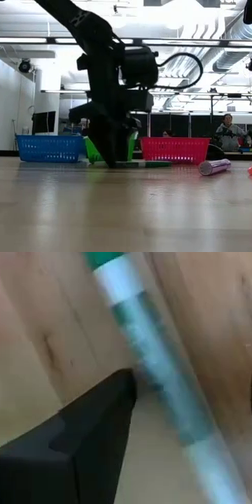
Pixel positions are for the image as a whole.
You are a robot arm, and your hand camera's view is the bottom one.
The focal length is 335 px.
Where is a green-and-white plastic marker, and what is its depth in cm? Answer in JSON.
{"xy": [132, 329], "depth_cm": 9.0}
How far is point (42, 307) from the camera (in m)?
0.089
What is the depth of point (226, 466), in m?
0.098
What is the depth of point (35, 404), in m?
0.092
